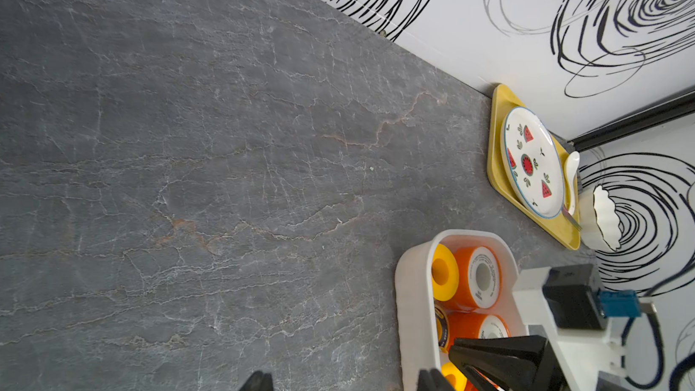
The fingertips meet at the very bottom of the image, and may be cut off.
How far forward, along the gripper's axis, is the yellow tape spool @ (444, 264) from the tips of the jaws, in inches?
7.9in
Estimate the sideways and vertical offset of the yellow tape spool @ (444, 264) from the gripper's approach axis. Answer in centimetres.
11.3cm right, 9.7cm down
